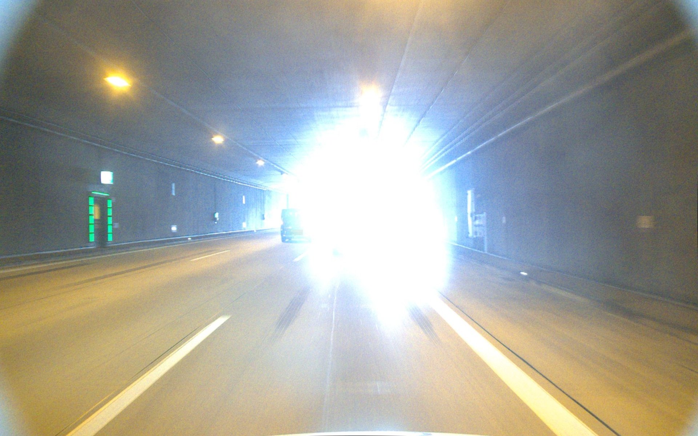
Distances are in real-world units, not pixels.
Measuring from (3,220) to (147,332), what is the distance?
13.3 m

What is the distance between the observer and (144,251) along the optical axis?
25639mm

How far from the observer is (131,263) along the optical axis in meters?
19.0

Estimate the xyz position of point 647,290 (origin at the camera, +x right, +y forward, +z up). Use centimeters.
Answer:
(532, 1066, -133)

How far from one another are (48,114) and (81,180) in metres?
4.54

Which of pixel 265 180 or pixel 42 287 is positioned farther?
pixel 265 180

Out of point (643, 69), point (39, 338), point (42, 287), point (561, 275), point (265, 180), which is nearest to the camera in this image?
point (39, 338)

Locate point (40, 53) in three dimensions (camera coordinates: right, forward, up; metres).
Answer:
(-6.81, 12.71, 3.32)

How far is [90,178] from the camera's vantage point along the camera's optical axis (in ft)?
79.6

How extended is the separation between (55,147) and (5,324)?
15000mm

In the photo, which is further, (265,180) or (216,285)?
(265,180)

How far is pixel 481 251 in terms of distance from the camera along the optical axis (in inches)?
959

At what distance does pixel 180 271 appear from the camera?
1662 cm

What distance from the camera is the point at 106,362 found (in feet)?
20.3

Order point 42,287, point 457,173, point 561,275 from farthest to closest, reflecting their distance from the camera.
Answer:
point 457,173 > point 561,275 > point 42,287

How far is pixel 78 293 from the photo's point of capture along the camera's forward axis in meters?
11.6

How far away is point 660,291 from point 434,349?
5.41m

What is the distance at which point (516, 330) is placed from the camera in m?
8.39

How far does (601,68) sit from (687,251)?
15.2 ft

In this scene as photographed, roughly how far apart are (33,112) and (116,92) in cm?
380

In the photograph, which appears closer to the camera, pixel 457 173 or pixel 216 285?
pixel 216 285

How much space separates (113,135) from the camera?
965 inches

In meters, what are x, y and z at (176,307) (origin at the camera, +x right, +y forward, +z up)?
(-3.03, 10.00, -1.52)
